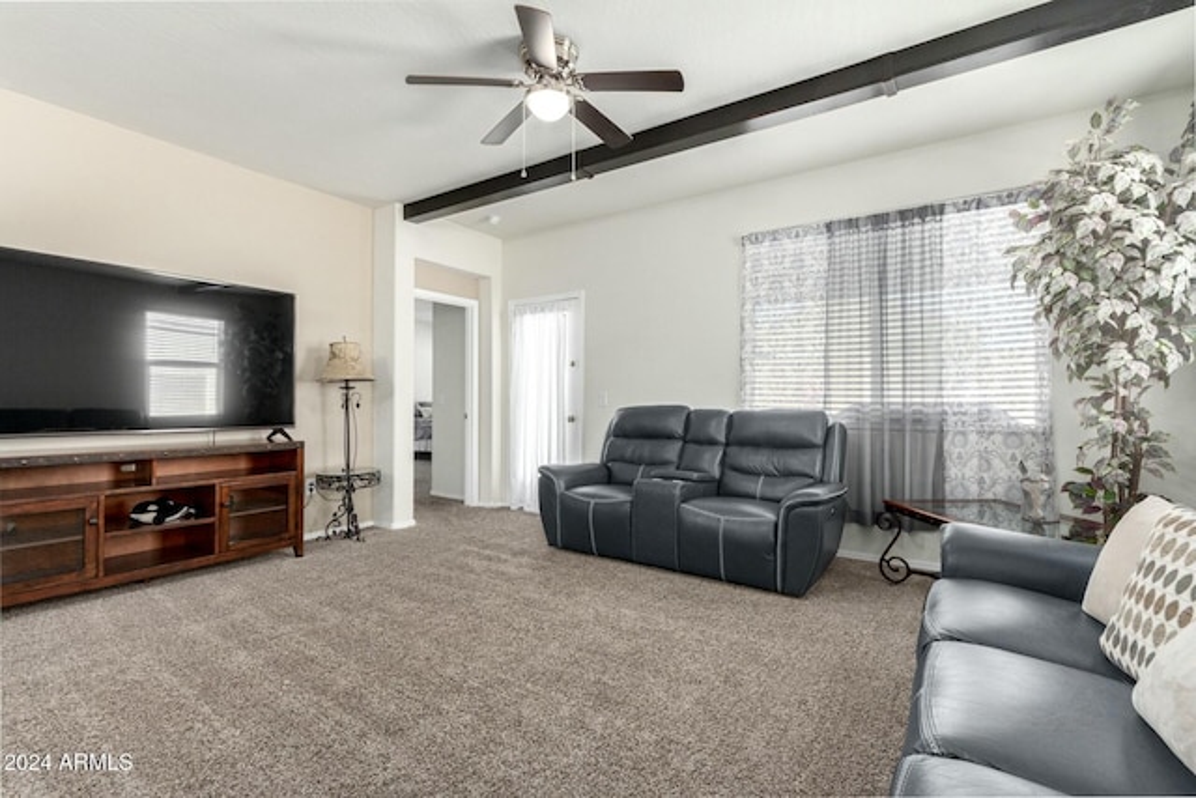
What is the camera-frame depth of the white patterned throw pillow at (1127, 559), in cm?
160.6
